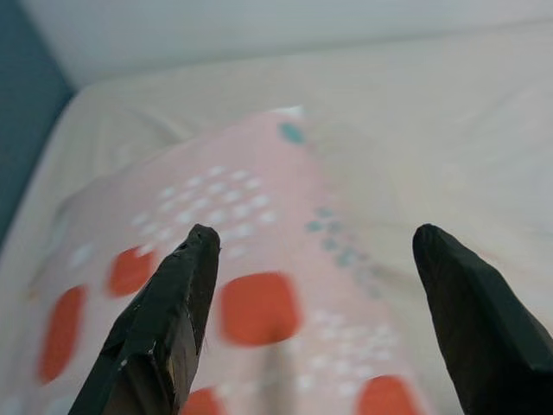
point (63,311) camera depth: 28.2 centimeters
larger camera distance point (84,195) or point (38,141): point (38,141)
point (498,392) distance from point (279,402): 16.8 centimeters
